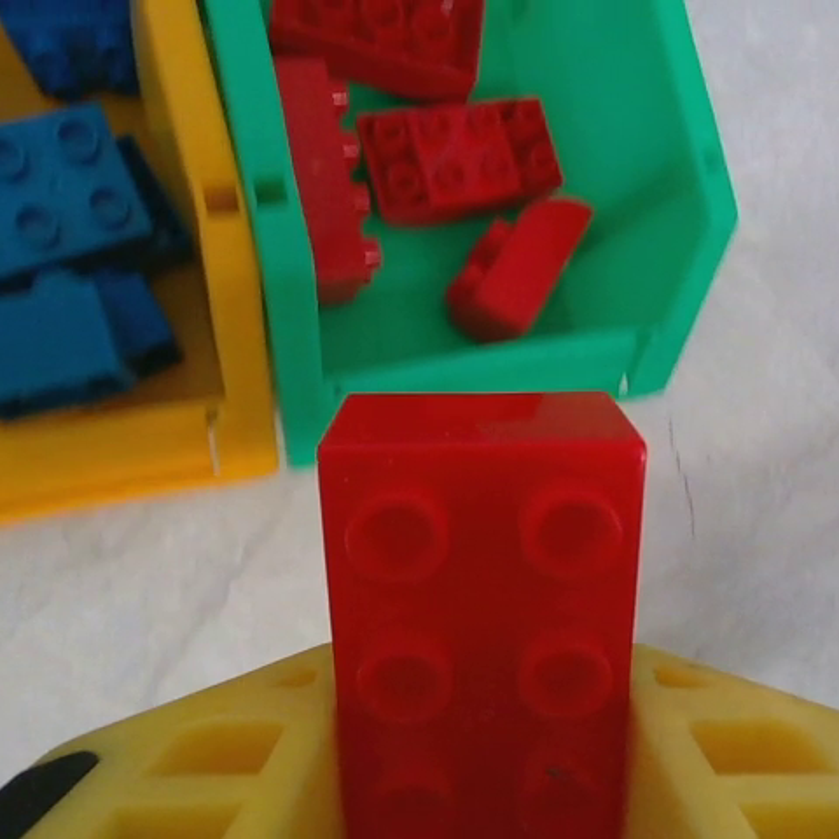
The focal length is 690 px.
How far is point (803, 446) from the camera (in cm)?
27.5
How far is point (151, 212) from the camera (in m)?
0.178
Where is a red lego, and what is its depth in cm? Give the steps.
Location: (483, 514)
Endpoints: (332, 616), (633, 616)
Span in the image = 633 - 332 = 301 px
Physical span ≈ 3.0 cm
Distance from the camera = focal length * physical span / span in the image = 690 * 3.0 / 301 = 6.9 cm
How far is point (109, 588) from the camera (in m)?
0.196
